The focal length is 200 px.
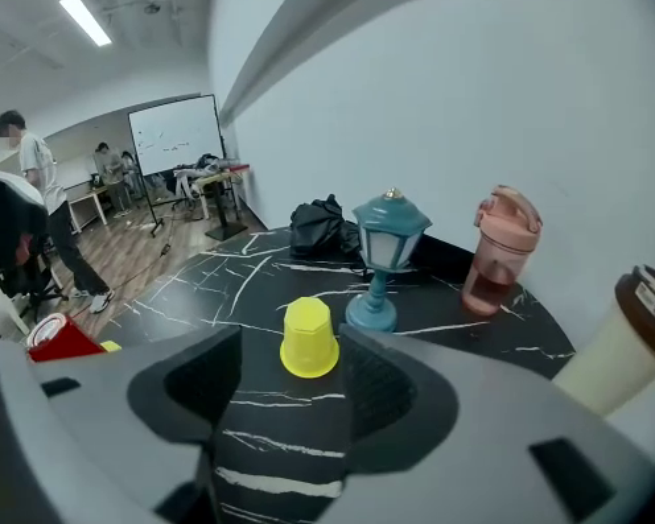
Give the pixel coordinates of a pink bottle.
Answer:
(499,248)

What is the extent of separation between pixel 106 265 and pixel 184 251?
3.406ft

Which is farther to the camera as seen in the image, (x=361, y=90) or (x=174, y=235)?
(x=174, y=235)

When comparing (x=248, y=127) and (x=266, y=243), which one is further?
(x=248, y=127)

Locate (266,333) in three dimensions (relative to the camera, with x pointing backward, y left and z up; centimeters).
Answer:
(-27.7, 8.6, -10.6)

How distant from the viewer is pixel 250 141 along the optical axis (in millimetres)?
1649

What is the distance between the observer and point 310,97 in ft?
2.267

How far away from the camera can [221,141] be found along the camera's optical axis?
209.0 centimetres

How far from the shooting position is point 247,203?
106.83 inches

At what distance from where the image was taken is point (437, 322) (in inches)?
11.50

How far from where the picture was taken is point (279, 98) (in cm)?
90.7

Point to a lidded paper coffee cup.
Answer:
[626, 345]

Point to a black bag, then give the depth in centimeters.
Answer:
[322, 226], 42.9 centimeters

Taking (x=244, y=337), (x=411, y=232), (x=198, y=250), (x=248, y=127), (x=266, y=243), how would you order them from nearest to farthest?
(x=411, y=232), (x=244, y=337), (x=266, y=243), (x=248, y=127), (x=198, y=250)

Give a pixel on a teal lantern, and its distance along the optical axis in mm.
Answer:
[387, 260], 211 mm

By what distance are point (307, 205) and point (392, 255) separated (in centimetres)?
32.2

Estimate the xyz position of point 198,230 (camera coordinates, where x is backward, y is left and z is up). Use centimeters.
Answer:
(-219.0, 164.2, 37.4)

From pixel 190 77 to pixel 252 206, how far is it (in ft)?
9.517

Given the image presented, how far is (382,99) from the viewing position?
1.498 ft

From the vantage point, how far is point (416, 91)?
1.226 ft

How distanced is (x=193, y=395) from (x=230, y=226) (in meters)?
2.495
